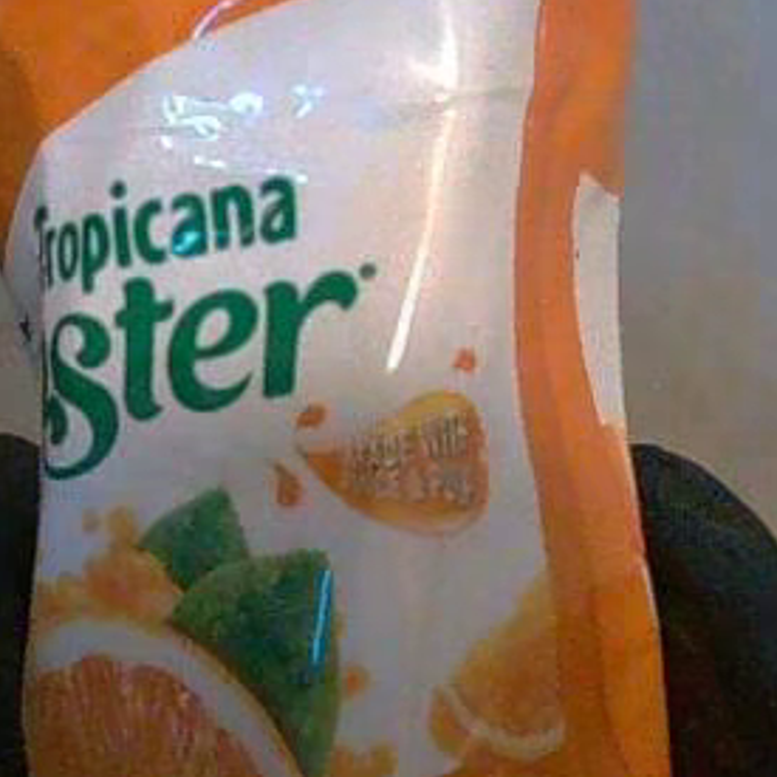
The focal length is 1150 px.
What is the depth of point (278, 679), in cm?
6.6
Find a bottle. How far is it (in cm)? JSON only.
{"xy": [295, 43], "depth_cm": 7.4}
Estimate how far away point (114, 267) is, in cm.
7.4
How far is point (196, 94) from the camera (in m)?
0.075
